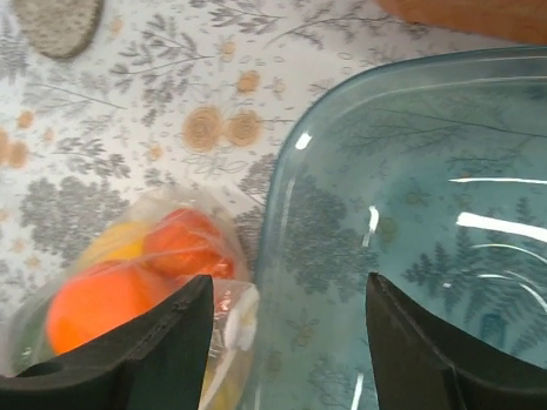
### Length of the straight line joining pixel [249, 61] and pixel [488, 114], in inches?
approx. 7.5in

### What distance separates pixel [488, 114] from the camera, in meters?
approx. 0.291m

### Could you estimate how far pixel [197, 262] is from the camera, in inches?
approx. 11.4in

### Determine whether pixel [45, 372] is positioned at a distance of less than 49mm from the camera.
no

